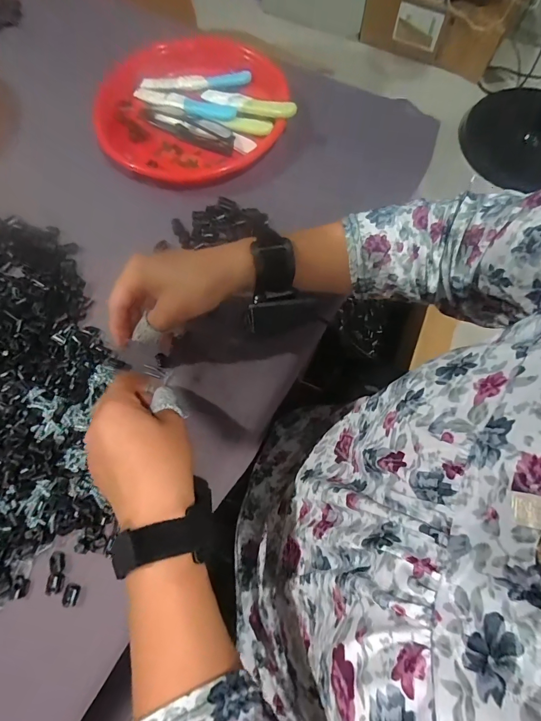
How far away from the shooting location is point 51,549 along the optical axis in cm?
31.2

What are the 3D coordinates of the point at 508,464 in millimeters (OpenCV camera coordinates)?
(122, 53, 178)

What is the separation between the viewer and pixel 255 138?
470 mm

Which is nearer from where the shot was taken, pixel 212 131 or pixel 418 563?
pixel 418 563

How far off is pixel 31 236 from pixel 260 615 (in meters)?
0.492

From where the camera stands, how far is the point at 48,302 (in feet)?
1.244

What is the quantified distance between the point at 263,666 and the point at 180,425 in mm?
252

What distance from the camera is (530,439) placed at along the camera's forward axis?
0.173 meters

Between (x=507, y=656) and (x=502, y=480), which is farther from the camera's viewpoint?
(x=502, y=480)

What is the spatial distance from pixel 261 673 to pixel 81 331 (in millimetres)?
382

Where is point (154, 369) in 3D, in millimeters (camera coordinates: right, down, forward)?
(-122, 10, 368)

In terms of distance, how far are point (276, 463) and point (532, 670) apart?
307 millimetres

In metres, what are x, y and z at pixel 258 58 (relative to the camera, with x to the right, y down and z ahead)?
(-0.017, -0.418, 0.482)

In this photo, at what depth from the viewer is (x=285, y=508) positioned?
35.3cm

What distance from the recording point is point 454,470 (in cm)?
19.3

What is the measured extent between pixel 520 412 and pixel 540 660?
10.4 centimetres

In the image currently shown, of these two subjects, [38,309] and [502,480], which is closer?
[502,480]

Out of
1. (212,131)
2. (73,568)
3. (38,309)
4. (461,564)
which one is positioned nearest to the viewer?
(461,564)

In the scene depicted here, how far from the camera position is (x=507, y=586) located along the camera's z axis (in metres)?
0.148

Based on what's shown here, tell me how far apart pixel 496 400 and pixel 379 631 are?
0.433 feet

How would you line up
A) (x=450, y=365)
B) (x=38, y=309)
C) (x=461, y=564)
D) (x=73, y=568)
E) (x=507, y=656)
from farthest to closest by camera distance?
(x=38, y=309) → (x=73, y=568) → (x=450, y=365) → (x=461, y=564) → (x=507, y=656)

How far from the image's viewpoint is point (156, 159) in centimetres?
45.2

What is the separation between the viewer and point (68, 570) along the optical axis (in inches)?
12.07
